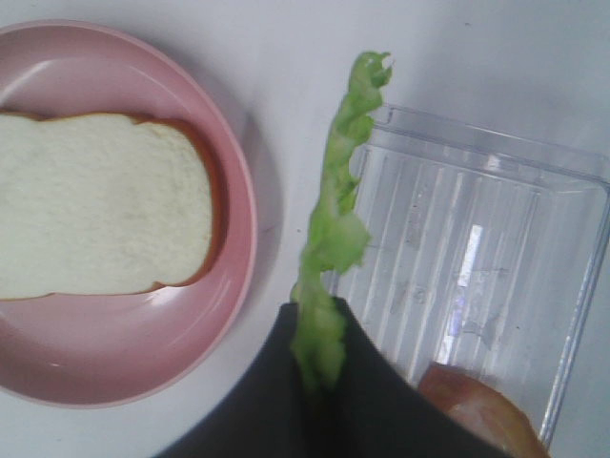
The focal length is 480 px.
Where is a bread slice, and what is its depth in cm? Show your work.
Pixel: (109, 214)
Edge pixels: (109, 114), (109, 293)
Size in the image = 293 - 114 = 179 px
Actual size ≈ 9.7 cm
Distance from the camera = focal length * actual size / size in the image = 480 * 9.7 / 179 = 26.0 cm
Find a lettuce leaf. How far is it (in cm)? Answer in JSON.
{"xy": [322, 343], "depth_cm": 9.4}
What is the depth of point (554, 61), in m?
0.263
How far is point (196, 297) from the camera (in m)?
0.280
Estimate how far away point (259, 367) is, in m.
0.086
